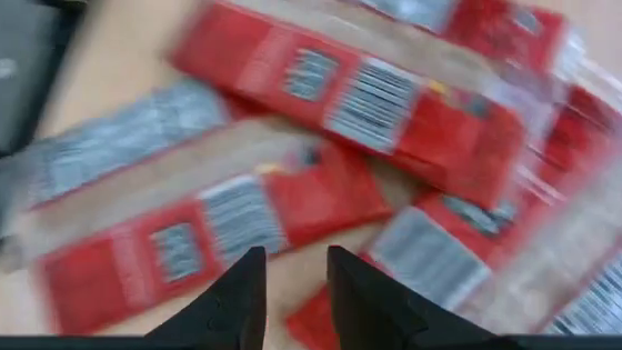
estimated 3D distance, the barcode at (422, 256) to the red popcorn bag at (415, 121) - 2.2 inches.
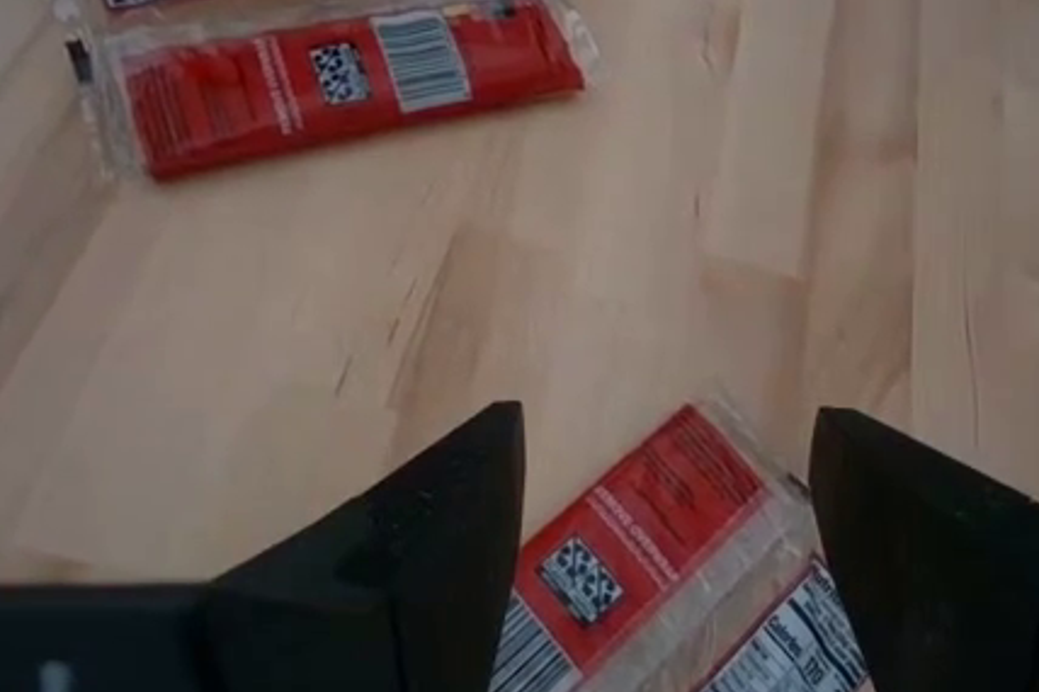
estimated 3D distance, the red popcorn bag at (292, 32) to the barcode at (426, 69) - 1.9 inches.
